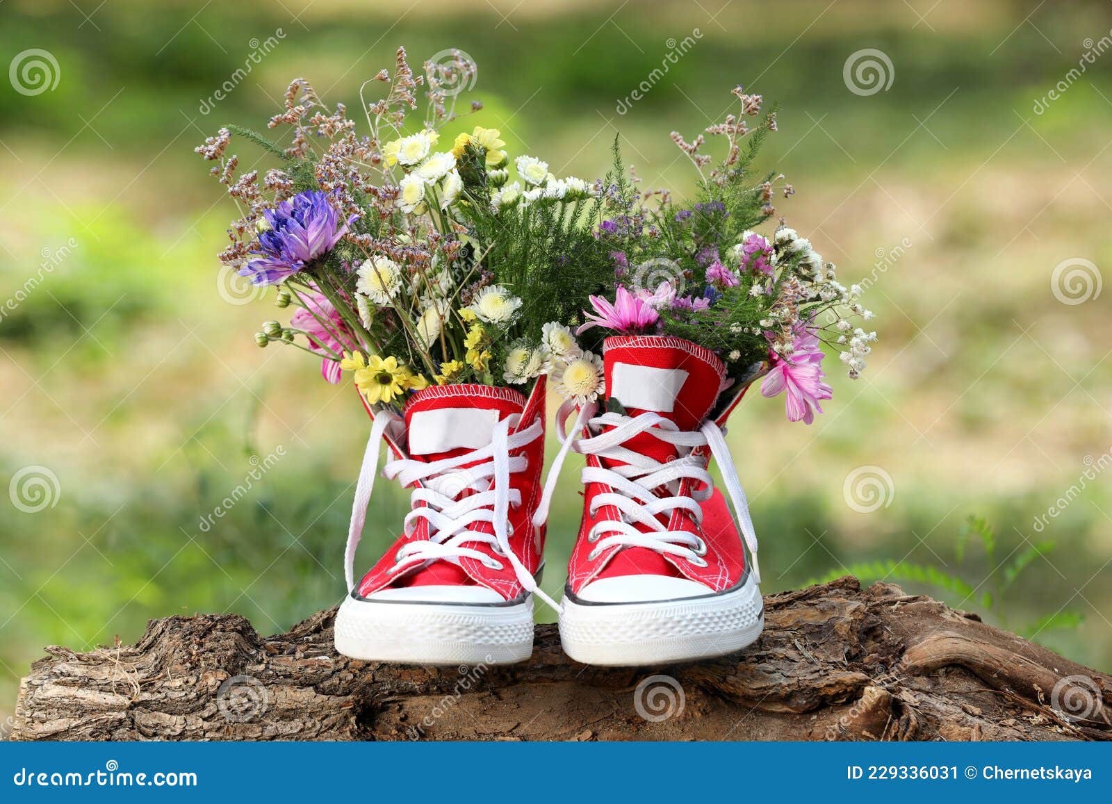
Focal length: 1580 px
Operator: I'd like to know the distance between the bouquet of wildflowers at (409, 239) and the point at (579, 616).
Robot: Roughly 225 mm.
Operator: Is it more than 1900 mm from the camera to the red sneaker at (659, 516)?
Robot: No.
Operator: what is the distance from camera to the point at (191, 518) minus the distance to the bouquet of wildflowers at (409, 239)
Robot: Roughly 342 mm.
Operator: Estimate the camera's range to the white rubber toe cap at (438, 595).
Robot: Roughly 810 mm.
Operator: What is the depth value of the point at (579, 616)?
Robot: Roughly 800 mm.
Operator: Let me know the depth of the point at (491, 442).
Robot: Roughly 862 mm.
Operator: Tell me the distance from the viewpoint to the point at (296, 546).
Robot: Roughly 1183 mm.
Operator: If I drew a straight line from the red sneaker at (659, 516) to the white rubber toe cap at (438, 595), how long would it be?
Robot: Roughly 130 mm.
